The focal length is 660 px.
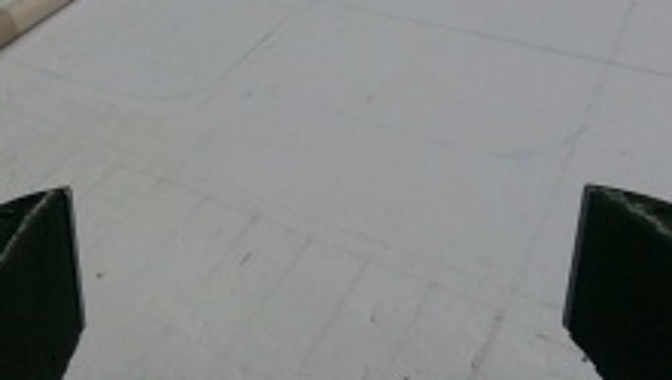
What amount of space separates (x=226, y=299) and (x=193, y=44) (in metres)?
0.141

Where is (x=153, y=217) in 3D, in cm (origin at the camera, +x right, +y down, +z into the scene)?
(-6.0, 0.9, 21.1)

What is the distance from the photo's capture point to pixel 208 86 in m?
0.263

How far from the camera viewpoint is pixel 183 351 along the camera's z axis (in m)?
0.175

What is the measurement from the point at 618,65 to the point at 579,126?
0.143ft

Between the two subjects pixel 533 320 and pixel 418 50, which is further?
pixel 418 50

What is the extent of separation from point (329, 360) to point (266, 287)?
0.099 ft

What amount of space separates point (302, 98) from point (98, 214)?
0.295 feet

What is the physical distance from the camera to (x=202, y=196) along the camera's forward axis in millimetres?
218

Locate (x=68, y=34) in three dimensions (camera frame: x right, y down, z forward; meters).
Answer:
(-0.124, -0.072, 0.296)

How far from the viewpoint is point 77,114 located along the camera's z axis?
0.251 metres

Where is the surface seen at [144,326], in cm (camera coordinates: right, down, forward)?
(-5.4, 3.9, 18.1)

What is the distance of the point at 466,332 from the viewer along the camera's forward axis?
0.181 meters

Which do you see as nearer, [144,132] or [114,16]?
[144,132]

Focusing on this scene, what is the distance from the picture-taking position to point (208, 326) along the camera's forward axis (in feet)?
0.593

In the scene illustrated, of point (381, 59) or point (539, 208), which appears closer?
point (539, 208)

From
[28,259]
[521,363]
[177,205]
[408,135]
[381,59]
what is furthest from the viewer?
[381,59]

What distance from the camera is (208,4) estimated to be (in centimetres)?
31.2

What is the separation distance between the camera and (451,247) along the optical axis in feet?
0.664

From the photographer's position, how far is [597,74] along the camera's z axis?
264 mm

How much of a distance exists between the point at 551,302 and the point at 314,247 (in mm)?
68

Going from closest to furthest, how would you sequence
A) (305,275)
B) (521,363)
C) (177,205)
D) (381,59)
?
(521,363) → (305,275) → (177,205) → (381,59)

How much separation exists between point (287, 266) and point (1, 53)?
18.4 centimetres
